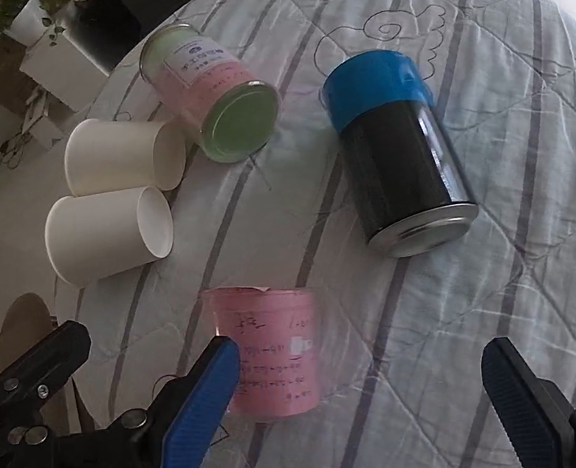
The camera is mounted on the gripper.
Of the point at (x=494, y=177) and the point at (x=231, y=29), which sits deeper in the scene?
The point at (x=231, y=29).
The point at (x=392, y=233) and the point at (x=550, y=59): distance? (Unit: millimeters)
205 mm.
The point at (x=392, y=233) closer than 350 mm to the lens?
Yes.
What's the depth of the point at (x=400, y=26) in this frame? (Unit: millimeters)
272 mm.
Quick sanity check: the point at (x=550, y=59) more than 420 mm out from the camera?
No.
Taking depth into account, what's the distance between the point at (x=255, y=5) and the point at (x=494, y=177)? (Unit: millimeters)
295 mm.
